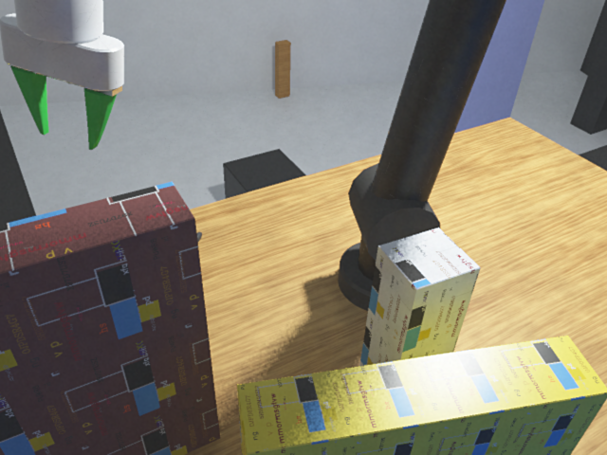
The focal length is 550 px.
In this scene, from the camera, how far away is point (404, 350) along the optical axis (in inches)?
20.41

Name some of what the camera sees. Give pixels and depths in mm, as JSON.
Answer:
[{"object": "box", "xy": [74, 327], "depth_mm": 391}]

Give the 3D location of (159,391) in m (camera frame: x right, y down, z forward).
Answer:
(-0.126, 0.144, 0.478)

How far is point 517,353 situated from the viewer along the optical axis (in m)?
0.444

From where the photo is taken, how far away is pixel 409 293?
48.0 cm

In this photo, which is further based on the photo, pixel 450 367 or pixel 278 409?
pixel 450 367

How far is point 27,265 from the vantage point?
344mm

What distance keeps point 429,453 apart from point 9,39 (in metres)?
0.500

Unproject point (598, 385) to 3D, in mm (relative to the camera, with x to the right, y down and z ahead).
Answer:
(226, 121, 422)

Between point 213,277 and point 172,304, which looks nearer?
point 172,304

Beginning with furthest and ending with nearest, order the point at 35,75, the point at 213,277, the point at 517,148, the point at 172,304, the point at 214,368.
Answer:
the point at 517,148 → the point at 213,277 → the point at 214,368 → the point at 35,75 → the point at 172,304

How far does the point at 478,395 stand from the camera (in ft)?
1.348

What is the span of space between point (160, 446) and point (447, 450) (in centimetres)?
27.2

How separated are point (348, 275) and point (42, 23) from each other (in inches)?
17.72

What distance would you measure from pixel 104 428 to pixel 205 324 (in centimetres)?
13.0

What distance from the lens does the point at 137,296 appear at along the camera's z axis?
403 mm

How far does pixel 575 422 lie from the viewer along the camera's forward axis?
1.434 ft

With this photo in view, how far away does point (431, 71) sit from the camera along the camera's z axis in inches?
21.35
